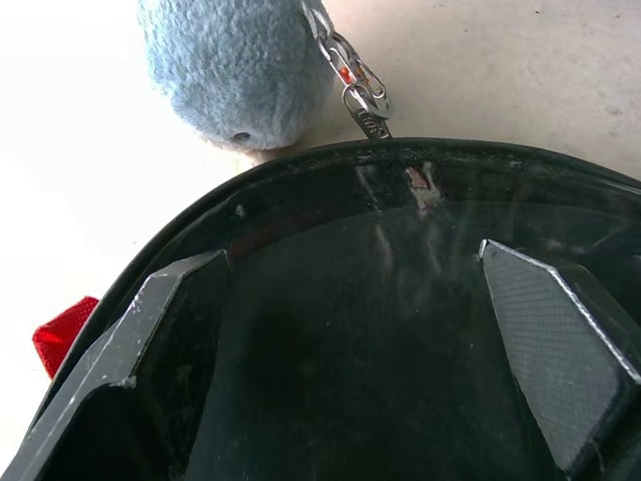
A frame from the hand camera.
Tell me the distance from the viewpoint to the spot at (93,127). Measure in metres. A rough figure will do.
around 0.16 m
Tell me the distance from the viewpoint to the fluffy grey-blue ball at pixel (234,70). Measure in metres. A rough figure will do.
around 0.10 m
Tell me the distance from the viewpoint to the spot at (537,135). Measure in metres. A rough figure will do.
around 0.13 m
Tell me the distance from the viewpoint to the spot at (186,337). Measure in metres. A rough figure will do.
around 0.07 m
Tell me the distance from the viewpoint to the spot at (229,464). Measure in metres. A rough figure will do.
around 0.08 m
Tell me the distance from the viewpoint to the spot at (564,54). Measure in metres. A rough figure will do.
around 0.16 m
